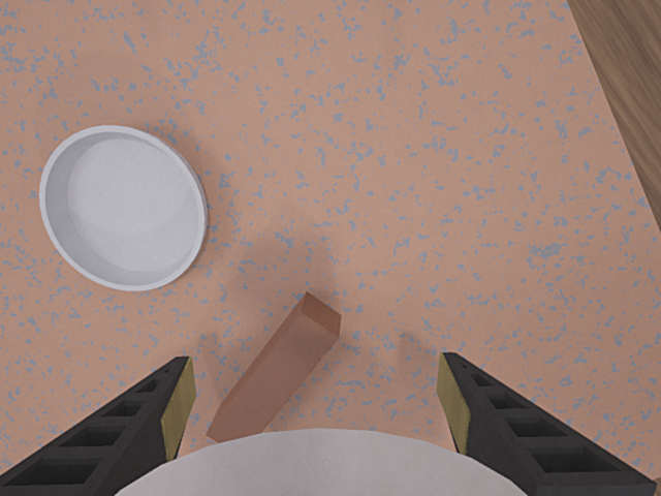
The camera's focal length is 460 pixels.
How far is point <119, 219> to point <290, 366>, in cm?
9cm

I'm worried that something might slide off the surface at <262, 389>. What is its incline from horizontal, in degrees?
0 deg

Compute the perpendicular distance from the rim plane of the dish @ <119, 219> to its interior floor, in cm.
1cm

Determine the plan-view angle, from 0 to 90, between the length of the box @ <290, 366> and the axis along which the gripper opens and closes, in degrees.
55 deg

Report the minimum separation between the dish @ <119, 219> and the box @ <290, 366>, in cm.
4cm

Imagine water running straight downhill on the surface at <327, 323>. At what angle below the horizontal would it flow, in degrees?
89 deg

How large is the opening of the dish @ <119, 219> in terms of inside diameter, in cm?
6cm

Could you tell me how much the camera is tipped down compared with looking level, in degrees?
73 deg

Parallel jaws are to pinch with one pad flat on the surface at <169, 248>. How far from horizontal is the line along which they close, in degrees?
90 deg

